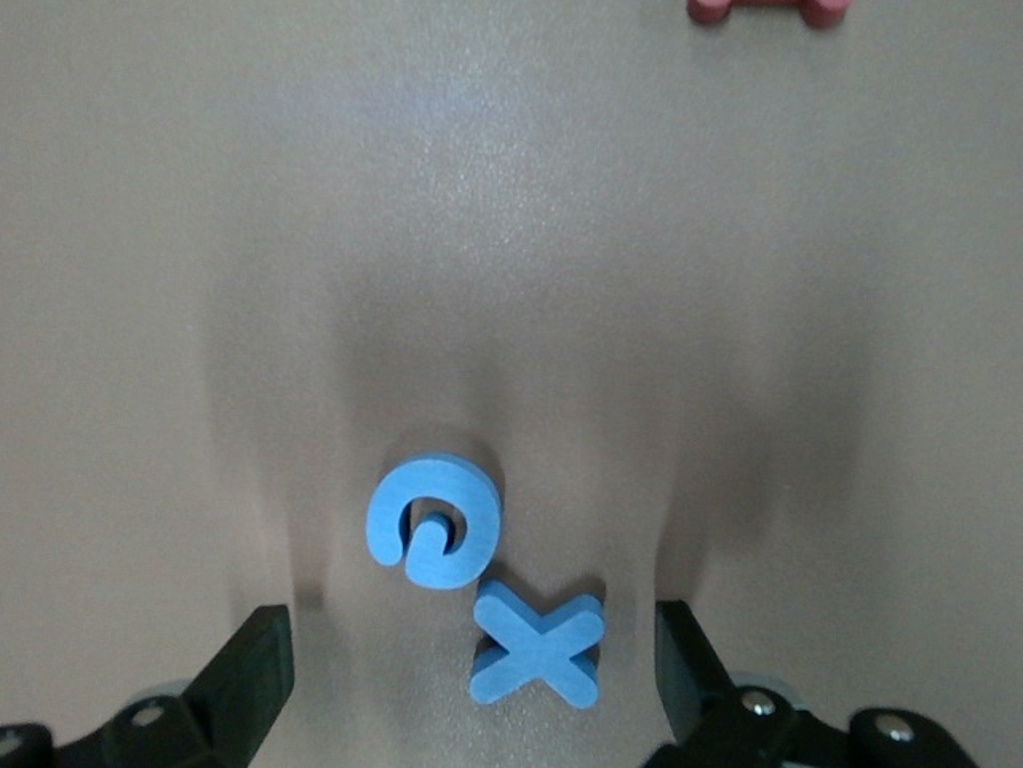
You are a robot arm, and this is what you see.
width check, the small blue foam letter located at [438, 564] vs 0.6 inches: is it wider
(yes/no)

yes

